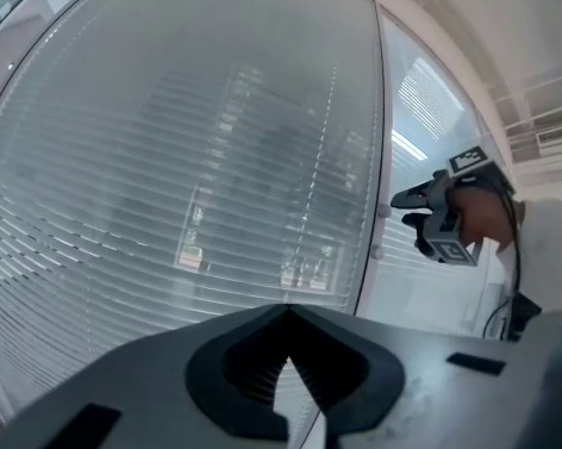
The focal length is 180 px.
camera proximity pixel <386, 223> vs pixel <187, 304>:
Pixel <187, 304>.
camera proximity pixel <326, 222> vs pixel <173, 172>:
Pixel <173, 172>.
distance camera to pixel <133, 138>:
260 mm.
